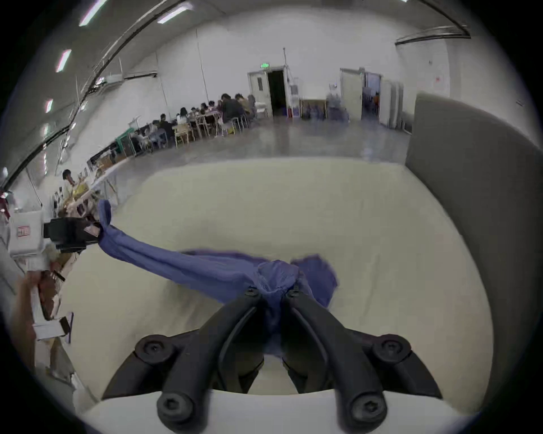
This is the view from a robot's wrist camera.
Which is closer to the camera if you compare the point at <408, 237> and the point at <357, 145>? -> The point at <408, 237>
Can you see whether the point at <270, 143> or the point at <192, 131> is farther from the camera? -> The point at <192, 131>
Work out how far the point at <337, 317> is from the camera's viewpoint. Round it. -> 0.3 m
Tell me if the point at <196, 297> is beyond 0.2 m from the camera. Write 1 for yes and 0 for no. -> 1
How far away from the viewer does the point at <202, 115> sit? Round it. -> 4.1 m
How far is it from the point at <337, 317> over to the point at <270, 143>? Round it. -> 3.1 m
